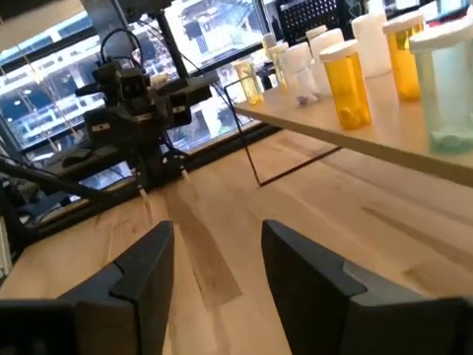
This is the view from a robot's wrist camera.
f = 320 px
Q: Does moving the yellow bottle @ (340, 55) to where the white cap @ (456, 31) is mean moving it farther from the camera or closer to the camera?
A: closer
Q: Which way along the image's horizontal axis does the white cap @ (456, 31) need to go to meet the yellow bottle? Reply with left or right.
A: left
